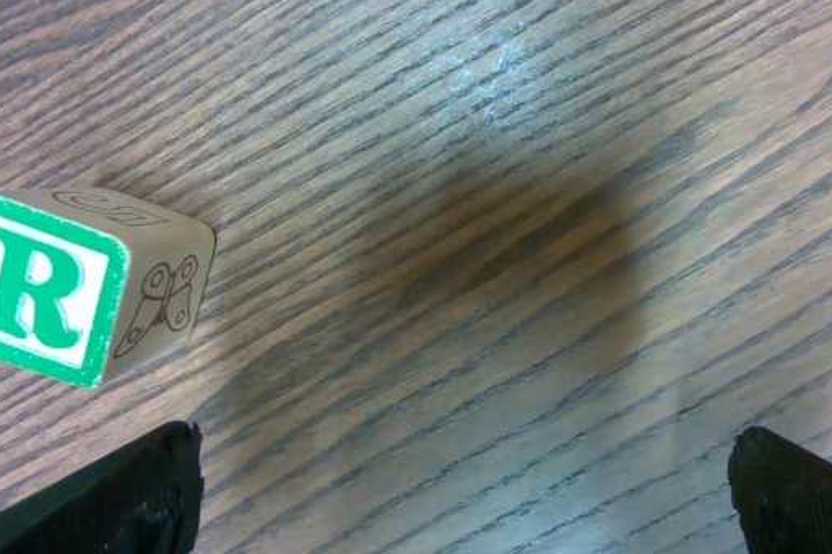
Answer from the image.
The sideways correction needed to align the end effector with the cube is 7 centimeters to the left.
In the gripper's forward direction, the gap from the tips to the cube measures 1 centimeter.
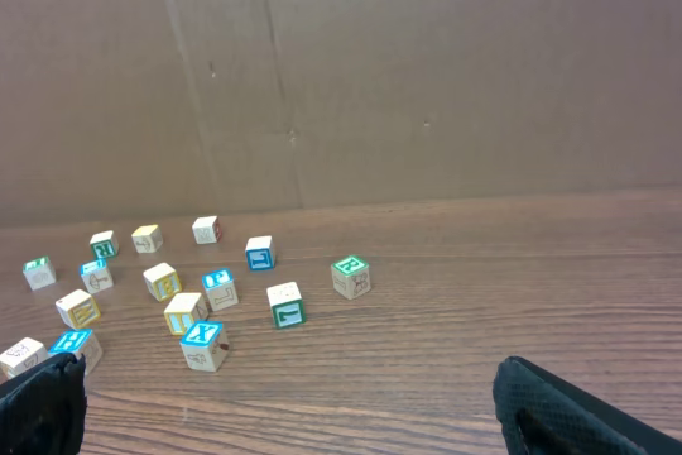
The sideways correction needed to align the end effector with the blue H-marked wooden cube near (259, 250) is 5 centimeters to the left.
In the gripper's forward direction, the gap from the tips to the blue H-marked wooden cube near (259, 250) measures 36 centimeters.
